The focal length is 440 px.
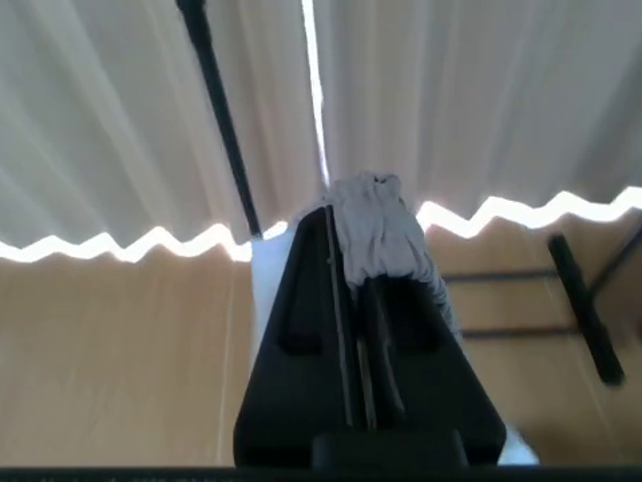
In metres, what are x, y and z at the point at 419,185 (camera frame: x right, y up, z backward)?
(0.254, 0.146, -1.148)

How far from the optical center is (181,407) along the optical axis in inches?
39.47

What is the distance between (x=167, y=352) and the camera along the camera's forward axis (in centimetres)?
108.7

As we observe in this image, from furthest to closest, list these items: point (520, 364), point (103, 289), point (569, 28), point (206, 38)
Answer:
point (103, 289) > point (520, 364) > point (569, 28) > point (206, 38)

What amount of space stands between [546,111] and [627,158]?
301mm

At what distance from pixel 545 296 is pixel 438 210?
1.162 ft

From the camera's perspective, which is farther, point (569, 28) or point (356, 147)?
point (356, 147)

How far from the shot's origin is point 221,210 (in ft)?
3.94

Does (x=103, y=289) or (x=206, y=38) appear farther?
(x=103, y=289)

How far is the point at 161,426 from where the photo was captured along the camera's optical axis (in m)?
0.98

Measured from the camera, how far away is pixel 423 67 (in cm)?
87.5

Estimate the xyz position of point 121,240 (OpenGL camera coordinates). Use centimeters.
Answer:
(-60.3, 0.2, -127.8)

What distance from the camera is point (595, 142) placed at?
3.421 feet

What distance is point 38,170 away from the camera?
105.5 cm

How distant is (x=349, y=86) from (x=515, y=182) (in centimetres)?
54.2

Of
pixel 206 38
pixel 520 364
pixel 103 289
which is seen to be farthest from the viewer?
pixel 103 289

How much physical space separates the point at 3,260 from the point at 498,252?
57.93 inches

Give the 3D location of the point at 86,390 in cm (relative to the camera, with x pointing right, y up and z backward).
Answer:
(-58.1, -36.8, -104.3)

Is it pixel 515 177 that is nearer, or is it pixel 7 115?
pixel 7 115

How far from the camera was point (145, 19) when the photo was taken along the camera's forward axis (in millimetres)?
777

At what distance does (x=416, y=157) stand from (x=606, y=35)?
43.1cm

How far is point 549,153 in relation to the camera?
1068 mm

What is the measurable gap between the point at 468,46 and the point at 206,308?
0.87 meters
